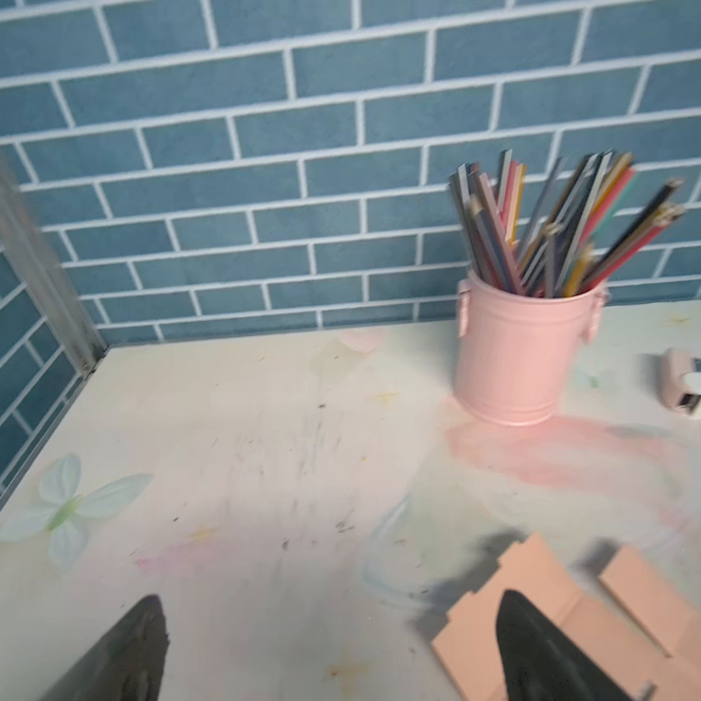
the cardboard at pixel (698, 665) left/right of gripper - Right
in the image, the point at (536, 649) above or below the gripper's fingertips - Below
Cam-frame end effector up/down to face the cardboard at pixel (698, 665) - Down
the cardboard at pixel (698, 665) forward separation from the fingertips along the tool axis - 62mm
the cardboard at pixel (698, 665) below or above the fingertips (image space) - Below
